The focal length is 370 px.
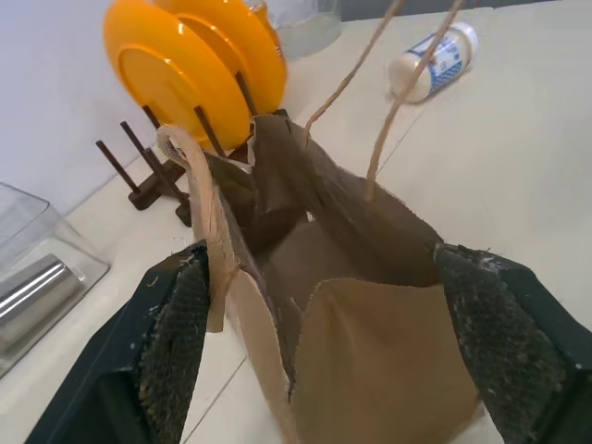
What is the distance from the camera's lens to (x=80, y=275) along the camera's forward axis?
414 mm

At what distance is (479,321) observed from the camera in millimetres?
79

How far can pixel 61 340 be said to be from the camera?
351mm

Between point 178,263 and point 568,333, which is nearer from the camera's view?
point 568,333

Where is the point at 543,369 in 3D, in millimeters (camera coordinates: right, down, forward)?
(42, 25, 61)

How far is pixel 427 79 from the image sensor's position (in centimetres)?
40.6

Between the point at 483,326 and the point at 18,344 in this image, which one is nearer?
the point at 483,326

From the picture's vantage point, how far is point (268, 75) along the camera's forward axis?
0.408 metres

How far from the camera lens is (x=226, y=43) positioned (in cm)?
37.8

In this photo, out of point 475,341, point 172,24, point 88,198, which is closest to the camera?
point 475,341

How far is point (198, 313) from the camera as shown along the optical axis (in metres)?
0.085

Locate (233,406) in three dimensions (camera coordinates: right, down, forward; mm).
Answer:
(-42, 126, 250)

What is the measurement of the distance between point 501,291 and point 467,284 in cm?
1.2

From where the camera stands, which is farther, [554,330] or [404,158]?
[404,158]

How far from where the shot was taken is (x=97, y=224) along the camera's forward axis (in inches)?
19.09

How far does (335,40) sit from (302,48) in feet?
0.217

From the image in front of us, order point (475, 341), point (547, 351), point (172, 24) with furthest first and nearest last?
point (172, 24) > point (475, 341) > point (547, 351)

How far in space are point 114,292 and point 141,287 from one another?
0.343m

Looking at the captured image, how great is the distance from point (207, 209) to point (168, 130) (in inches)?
1.72

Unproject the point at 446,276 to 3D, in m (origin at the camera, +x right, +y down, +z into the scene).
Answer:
(0.039, 0.013, 0.093)

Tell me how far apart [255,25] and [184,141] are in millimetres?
306

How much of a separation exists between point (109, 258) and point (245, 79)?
10.14 inches

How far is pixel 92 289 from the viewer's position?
389mm
